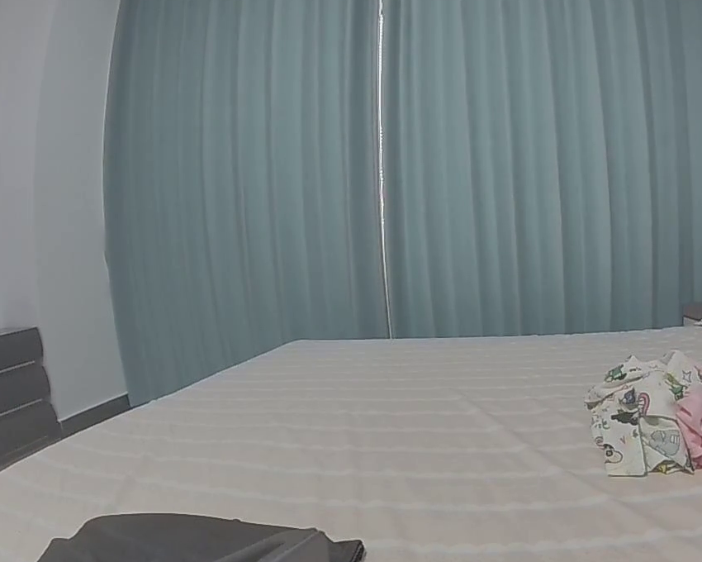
Which one is closer up, point (677, 242) or point (131, 143)? -> Looks like point (677, 242).
Find out if point (563, 143) is farther than 2 m from the camera
Yes or no? -> no
Which is closer: point (501, 431), point (259, 168)? -> I'd say point (501, 431).
I want to know how far point (197, 21) is from the camera. Round it. -> It's about 2.2 m away.
